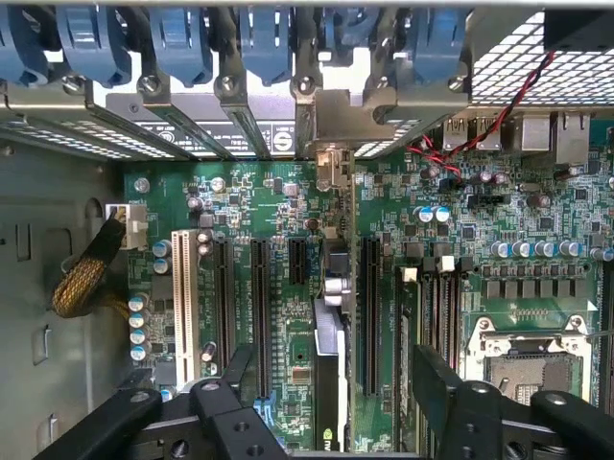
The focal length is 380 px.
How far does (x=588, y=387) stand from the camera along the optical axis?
0.223 m

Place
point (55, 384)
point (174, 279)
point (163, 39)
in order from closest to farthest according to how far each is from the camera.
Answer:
point (163, 39) < point (55, 384) < point (174, 279)

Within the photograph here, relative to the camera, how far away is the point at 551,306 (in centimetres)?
21.9

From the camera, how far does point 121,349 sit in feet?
0.698

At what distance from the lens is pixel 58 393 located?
0.524ft

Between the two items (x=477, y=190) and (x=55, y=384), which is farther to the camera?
(x=477, y=190)

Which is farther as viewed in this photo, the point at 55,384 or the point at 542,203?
the point at 542,203

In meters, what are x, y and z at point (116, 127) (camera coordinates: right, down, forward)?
(-0.064, -0.036, 0.126)

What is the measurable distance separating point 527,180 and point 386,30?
16.2 cm

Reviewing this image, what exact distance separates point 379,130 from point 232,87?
4.8cm

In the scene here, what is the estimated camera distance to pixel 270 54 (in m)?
0.089

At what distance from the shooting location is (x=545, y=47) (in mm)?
86

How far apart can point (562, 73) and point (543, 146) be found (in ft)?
0.211

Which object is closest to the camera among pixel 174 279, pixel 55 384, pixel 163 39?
pixel 163 39

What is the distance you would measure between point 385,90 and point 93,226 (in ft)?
0.529

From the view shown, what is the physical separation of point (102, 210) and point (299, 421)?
0.530ft

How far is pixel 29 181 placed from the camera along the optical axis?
0.145 meters

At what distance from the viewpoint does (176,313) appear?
20.0 centimetres

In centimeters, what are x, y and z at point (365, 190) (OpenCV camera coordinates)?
(3.3, -2.5, 21.2)

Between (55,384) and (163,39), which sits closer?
(163,39)

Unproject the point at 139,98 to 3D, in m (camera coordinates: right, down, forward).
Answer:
(-0.046, -0.038, 0.103)

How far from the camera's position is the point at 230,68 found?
9.6cm

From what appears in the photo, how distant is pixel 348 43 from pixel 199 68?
1.48 inches
